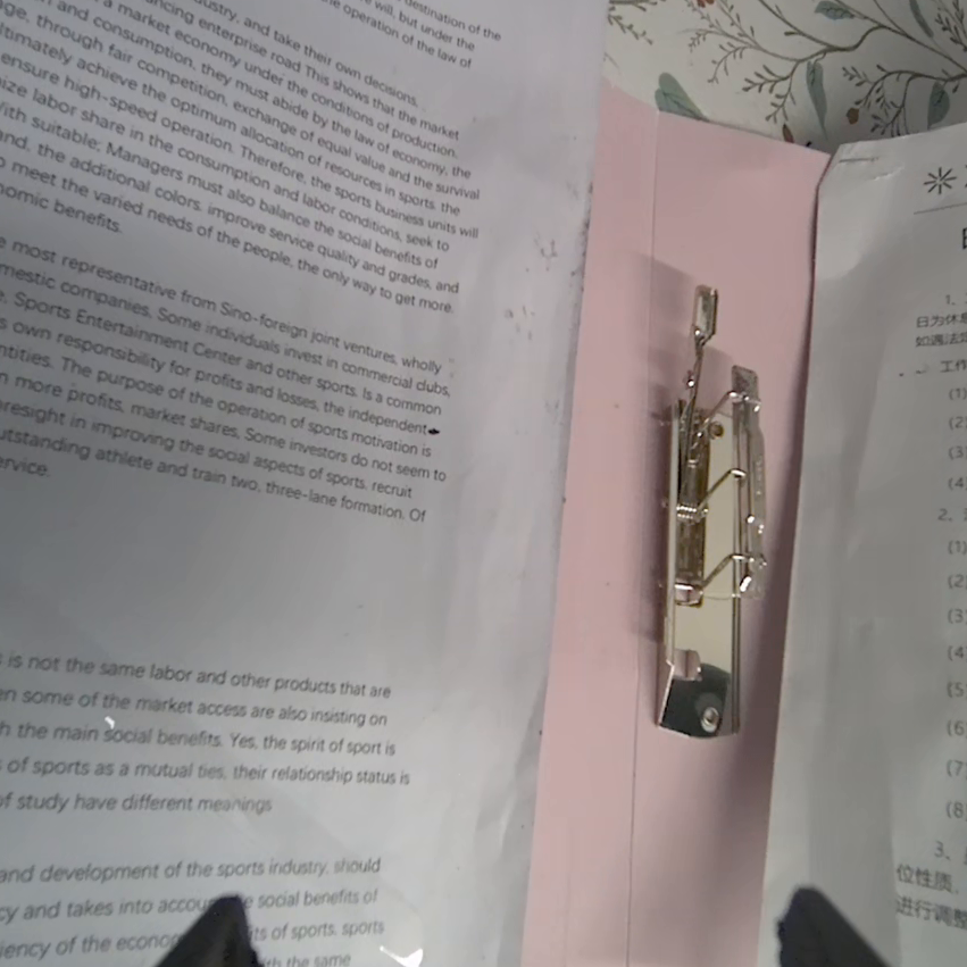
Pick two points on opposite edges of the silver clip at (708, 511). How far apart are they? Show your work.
Real size ≈ 3.1 cm
Endpoints: (669, 510), (764, 513)
Size in pixels = √((764 - 669)² + (513 - 510)²) = 95 px
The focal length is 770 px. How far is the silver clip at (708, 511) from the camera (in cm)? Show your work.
Distance = focal length · real size / size in pixels = 770 · 3.1 / 95 = 25.1 cm
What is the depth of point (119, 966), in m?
0.159
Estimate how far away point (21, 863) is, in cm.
15.3
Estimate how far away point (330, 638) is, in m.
0.189
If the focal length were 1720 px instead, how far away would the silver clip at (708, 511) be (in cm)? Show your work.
Distance = focal length · real size / size in pixels = 1720 · 3.1 / 95 = 56.1 cm
